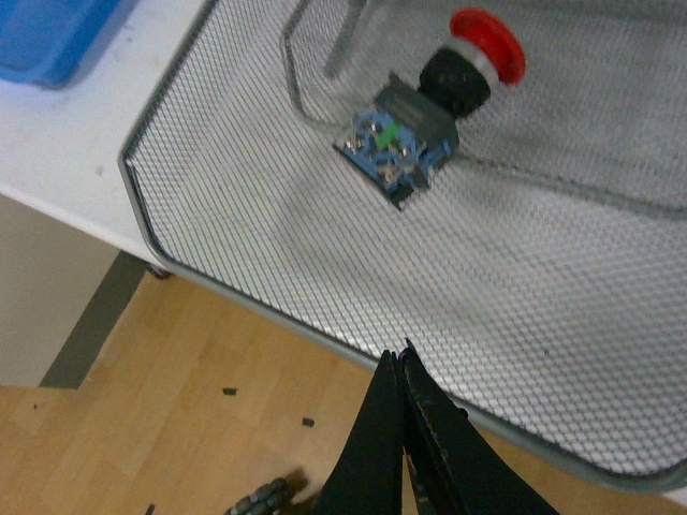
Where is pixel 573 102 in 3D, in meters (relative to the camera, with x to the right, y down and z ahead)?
(0.143, -0.100, 0.263)

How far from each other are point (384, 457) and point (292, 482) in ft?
3.236

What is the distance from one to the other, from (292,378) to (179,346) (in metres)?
0.325

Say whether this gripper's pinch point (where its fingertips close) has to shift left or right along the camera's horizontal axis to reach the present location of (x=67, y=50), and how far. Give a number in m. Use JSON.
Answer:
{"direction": "left", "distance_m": 0.269}

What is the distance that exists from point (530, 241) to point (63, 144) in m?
0.410

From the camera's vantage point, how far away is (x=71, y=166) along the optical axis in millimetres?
382

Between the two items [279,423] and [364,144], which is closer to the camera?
[364,144]

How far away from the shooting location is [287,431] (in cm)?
96.6

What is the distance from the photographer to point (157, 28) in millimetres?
402

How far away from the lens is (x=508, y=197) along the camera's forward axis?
259mm

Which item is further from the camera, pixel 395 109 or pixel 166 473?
pixel 166 473

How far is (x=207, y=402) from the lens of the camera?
1.036 m

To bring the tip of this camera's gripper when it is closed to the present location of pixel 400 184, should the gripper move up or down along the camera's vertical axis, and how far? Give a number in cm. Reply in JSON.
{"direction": "up", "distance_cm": 5.6}

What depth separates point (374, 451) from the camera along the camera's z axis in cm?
6.9

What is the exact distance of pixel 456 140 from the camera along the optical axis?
0.183 meters

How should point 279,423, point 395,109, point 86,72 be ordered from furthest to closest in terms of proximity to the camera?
point 279,423 > point 86,72 > point 395,109

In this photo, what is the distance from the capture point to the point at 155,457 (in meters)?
1.037

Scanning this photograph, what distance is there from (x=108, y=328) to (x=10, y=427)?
1.304 ft

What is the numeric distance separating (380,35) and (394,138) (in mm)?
183

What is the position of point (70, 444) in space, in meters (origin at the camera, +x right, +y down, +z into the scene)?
(-0.717, 0.477, 1.109)

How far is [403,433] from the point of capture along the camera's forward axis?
0.255 ft

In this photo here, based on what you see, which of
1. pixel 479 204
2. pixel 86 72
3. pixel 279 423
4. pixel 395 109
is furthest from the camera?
pixel 279 423

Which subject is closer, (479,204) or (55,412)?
(479,204)

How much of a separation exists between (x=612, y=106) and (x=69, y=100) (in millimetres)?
462

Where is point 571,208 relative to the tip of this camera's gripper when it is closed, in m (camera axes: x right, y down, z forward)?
(0.124, -0.054, 0.145)

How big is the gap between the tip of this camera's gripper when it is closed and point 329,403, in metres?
0.905

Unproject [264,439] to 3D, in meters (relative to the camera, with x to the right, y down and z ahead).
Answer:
(-0.182, 0.405, 0.976)
